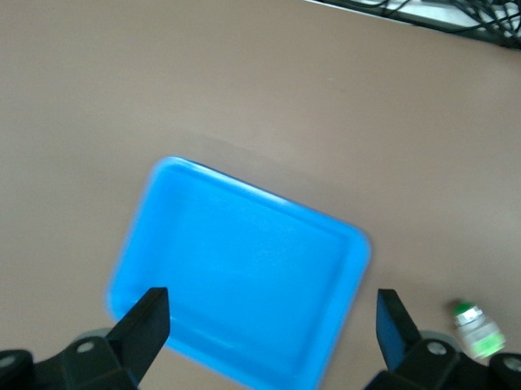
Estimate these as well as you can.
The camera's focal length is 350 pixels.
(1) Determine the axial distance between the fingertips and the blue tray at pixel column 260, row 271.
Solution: 34.9 cm more.
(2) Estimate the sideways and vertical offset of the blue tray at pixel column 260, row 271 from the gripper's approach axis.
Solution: You'd move 4.1 cm to the left and 11.2 cm down.
